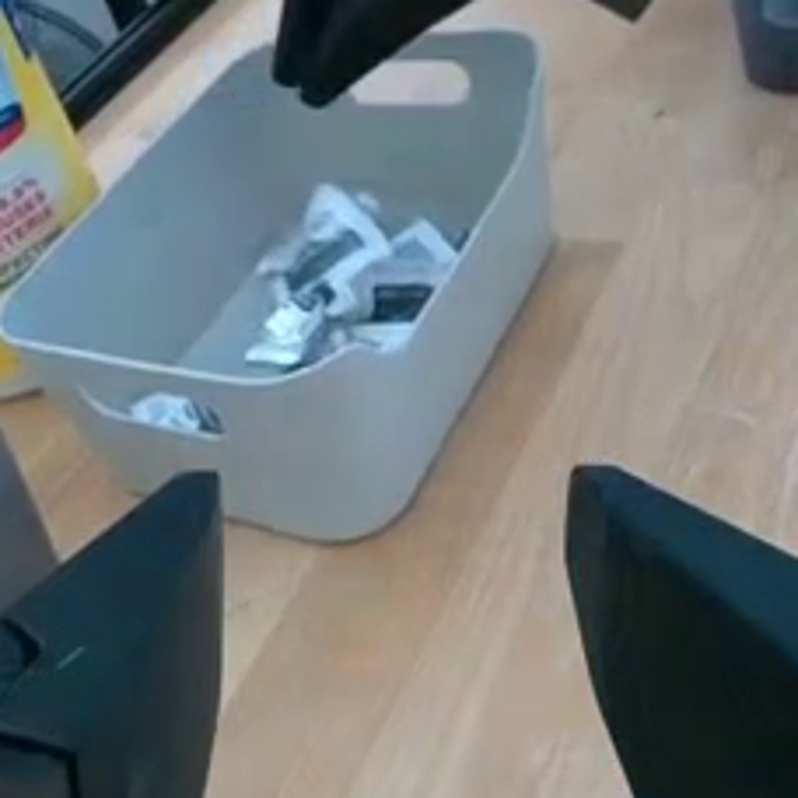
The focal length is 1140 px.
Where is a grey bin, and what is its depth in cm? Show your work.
Location: (138, 309)
Edges: (126, 483), (538, 59)
Size in pixels = sqrt((538 - 126)^2 + (483 - 59)^2) = 591 px
Physical size ≈ 21.5 cm
Depth = focal length * physical size / size in pixels = 1140 * 21.5 / 591 = 41.5 cm
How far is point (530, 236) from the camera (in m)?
0.42
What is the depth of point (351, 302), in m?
0.42
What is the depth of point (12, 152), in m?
0.43
